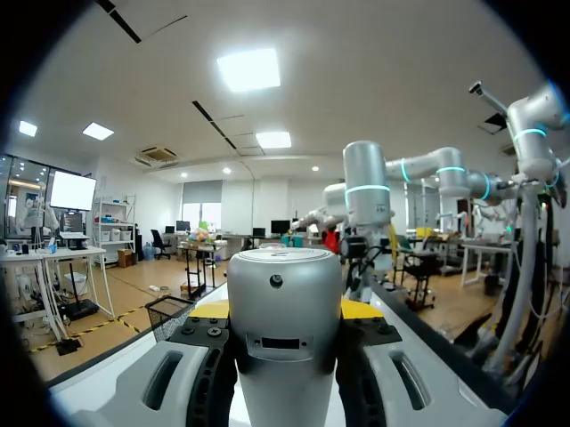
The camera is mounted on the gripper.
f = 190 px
Which one's further back, the point at 188,171 or the point at 204,248? Tell me briefly.
The point at 188,171 sits farther back.

Estimate depth: the point at 406,84. Give it in centimeters. Tell me briefly.
I'd say 144 centimetres.

Give an estimate of the distance between the point at 313,127 and the point at 188,171. Give it in centimeters. Tell me briefly.
Estimated: 352 centimetres.

Quick check: how far is the point at 285,291 from the point at 194,163? Give it in centimeters. Tell me briefly.
Looks like 481 centimetres.

